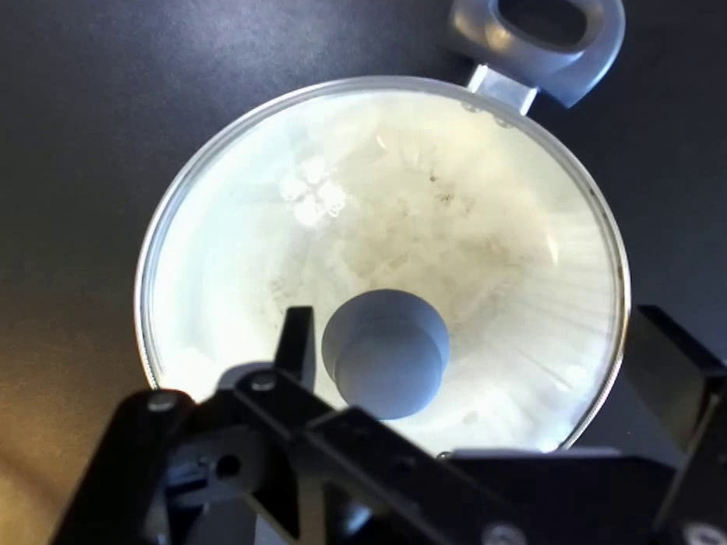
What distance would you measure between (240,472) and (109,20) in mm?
324

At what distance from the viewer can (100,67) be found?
351 millimetres

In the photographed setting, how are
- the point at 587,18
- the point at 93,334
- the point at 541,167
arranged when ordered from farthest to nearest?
the point at 93,334 > the point at 541,167 > the point at 587,18

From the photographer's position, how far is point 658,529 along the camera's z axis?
0.08 metres

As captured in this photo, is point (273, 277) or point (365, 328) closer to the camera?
point (365, 328)

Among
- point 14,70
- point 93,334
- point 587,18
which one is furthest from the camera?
point 93,334

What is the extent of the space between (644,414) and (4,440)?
47.7 cm

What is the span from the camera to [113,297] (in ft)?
1.29

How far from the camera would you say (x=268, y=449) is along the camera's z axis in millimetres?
109

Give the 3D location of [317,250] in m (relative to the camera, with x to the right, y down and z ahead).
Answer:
(-0.030, -0.015, 0.377)

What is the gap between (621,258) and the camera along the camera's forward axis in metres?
0.30

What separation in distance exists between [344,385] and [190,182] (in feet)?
0.43

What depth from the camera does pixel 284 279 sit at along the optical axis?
38.3 cm

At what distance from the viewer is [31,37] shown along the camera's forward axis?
1.139 feet

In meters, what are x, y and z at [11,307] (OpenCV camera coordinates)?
(-0.245, 0.024, 0.398)

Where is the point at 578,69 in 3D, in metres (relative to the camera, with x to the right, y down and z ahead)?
(0.104, -0.098, 0.276)

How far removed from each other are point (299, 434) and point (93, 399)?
1.247 feet

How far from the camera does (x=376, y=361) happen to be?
10.60 inches

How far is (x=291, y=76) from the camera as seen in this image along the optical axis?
0.35 m

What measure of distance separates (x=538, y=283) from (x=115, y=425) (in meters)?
0.31

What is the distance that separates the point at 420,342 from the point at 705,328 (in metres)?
0.24

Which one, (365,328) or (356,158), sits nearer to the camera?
(365,328)

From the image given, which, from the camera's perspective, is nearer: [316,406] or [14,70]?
[316,406]
